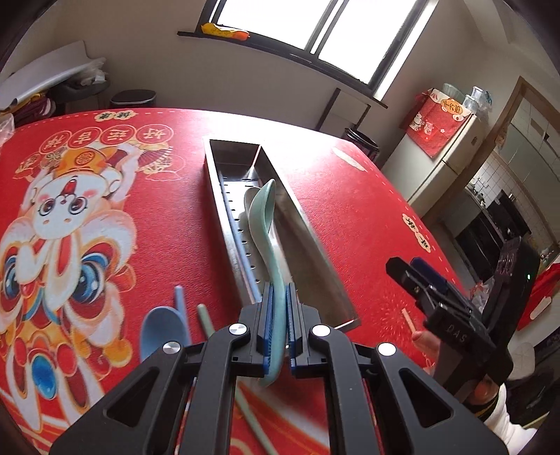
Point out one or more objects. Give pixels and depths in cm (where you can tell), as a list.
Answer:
- fridge (447, 149): 116.8 cm
- green spoon (263, 217)
- green stick (207, 320): 15.8 cm
- blue spoon (163, 333): 12.8 cm
- steel tray (315, 245): 21.6 cm

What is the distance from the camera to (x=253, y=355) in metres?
0.071

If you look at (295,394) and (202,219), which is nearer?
(295,394)

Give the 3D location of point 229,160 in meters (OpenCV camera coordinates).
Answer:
(-0.076, -0.111, 0.313)

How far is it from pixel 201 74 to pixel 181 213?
1.056m

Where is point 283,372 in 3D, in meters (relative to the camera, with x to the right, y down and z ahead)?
(0.004, 0.119, 0.156)

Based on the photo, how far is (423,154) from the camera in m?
1.368

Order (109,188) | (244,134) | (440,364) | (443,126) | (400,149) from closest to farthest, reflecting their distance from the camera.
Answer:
(440,364)
(109,188)
(244,134)
(443,126)
(400,149)

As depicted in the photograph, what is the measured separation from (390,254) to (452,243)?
324.5cm

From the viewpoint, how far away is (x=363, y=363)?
0.065 metres

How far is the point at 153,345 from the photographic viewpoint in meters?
0.121

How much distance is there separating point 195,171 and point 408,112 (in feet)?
6.599

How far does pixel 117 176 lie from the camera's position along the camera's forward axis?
218 millimetres

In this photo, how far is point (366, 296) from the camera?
0.807 feet

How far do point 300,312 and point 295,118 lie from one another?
142.7 centimetres

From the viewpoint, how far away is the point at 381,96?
131.1 centimetres

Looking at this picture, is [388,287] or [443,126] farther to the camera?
[443,126]

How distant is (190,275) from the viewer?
0.185m
